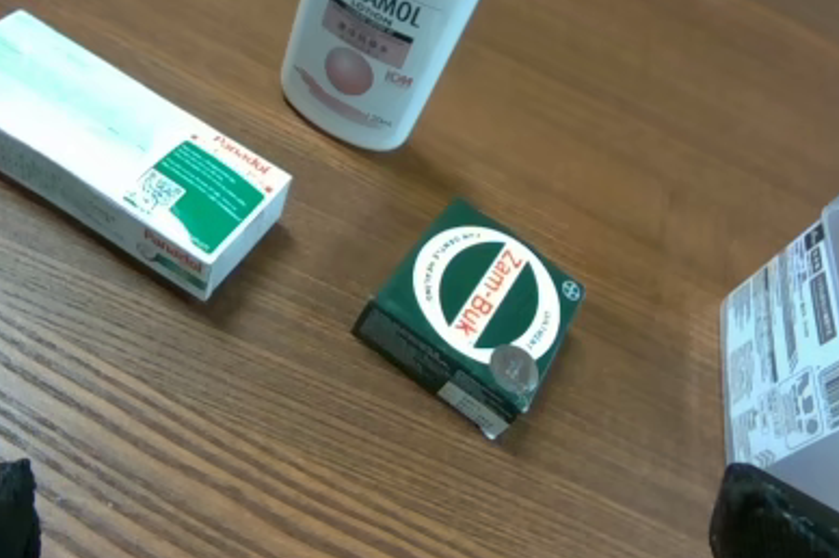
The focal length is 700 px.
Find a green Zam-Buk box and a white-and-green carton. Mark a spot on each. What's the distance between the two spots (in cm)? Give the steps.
Green Zam-Buk box: pixel (468, 316), depth ≈ 24.0 cm
White-and-green carton: pixel (16, 94), depth ≈ 23.2 cm
Offset in the image plane ≈ 16.8 cm
Depth offset = 24.0 - 23.2 = 0.8 cm
Total distance = √(offset in the image plane² + depth offset²) = √(16.8² + 0.8²) = 16.8 cm
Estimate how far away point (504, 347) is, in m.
0.24
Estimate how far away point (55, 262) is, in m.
0.23
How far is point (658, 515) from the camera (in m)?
0.25
